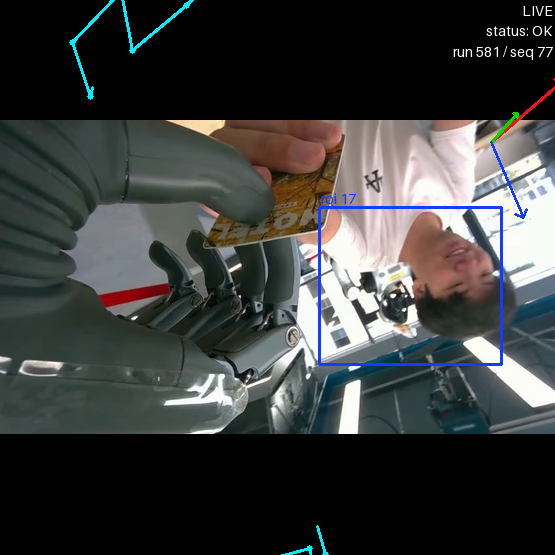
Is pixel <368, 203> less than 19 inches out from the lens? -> no
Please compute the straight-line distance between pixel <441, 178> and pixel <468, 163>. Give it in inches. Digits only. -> 2.4
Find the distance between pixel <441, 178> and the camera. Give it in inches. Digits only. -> 26.9
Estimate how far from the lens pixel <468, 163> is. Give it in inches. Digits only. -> 26.2
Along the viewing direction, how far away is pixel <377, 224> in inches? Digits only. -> 28.4
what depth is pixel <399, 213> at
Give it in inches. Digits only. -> 27.6
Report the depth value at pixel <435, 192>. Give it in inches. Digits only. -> 26.9
